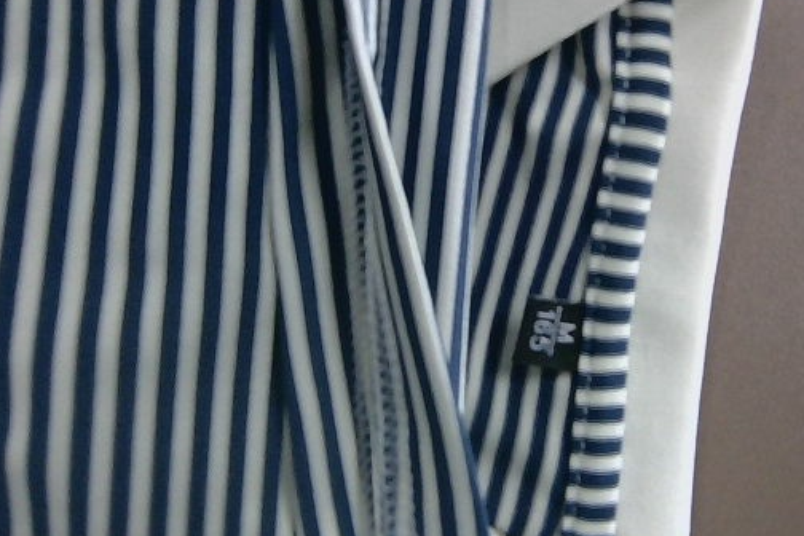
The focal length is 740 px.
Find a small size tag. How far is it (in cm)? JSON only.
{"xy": [552, 323], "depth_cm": 14.9}
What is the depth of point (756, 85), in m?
0.168
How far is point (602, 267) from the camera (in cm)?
15.0
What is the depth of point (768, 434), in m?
0.174
